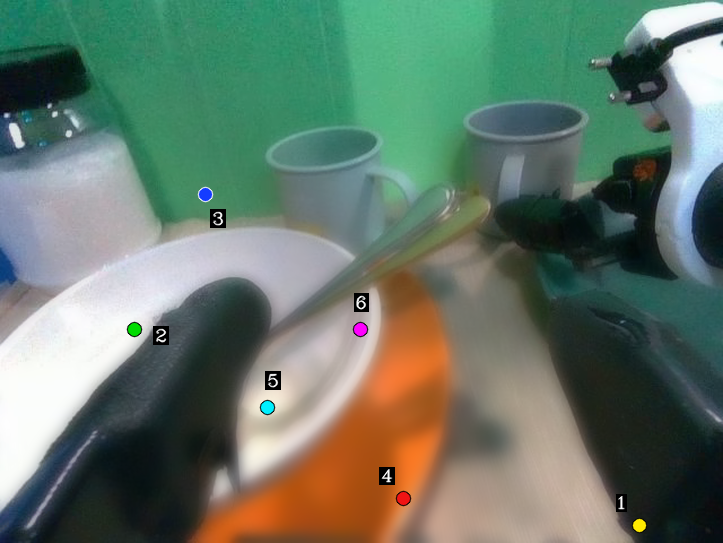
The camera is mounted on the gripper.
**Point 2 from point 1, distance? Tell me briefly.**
Straight line: 9.1 inches.

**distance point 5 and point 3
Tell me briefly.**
Roughly 9.9 inches in a straight line.

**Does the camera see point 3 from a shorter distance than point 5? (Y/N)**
N

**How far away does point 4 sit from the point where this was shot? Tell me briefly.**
Somewhere near 7.0 inches.

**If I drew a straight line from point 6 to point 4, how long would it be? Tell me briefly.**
Looks like 2.7 inches.

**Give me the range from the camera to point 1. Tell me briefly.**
Maybe 2.7 inches.

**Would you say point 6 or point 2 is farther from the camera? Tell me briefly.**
Point 2 is farther.

